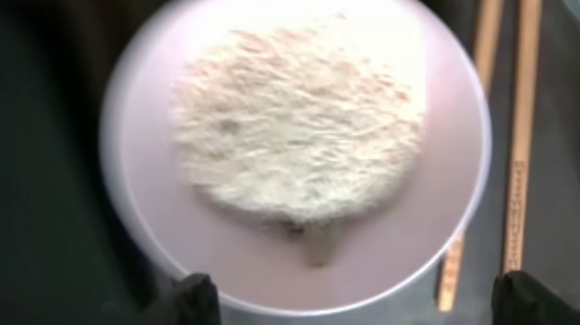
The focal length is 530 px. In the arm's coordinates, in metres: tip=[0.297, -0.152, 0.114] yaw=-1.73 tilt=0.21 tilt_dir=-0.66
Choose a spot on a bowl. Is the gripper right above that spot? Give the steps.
Bowl: at (195, 242)
Where the gripper would land: (321, 123)
Offset right in the image ≈ -0.048 m
Offset up in the image ≈ -0.041 m
Image right, in the arm's axes = (cos(yaw), sin(yaw)) = (cos(-1.73), sin(-1.73)) = (-0.159, -0.987)
Image up, in the arm's axes = (-sin(yaw), cos(yaw)) = (0.987, -0.159)
Move = offset right × image right + offset up × image up = -0.048 × (-0.159, -0.987) + (-0.041) × (0.987, -0.159) = (-0.033, 0.054) m
Target = tip + move = (0.297, -0.152) + (-0.033, 0.054) = (0.264, -0.098) m
Distance to move = √((-0.033)² + 0.054²) = 0.063 m
Lined up (within 0.02 m)? 0.063 ≥ 0.02, so no
